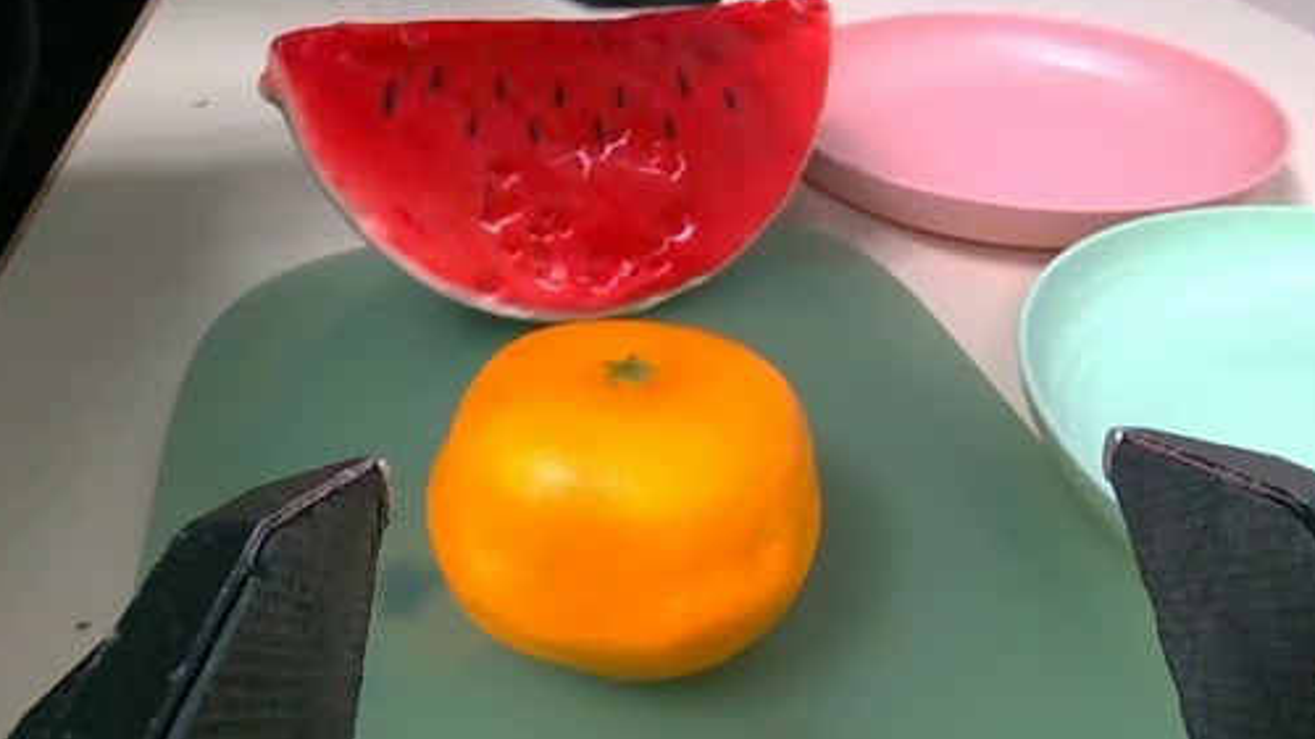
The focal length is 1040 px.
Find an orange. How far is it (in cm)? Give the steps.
Location: (621, 495)
Edge pixels: (430, 499), (819, 499)
Size in pixels = 819 − 430 = 389 px
Physical size ≈ 6.8 cm
Depth = focal length × physical size / size in pixels = 1040 × 6.8 / 389 = 18.2 cm
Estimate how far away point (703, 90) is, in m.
0.29
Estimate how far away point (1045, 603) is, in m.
0.22
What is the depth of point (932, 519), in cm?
23.6
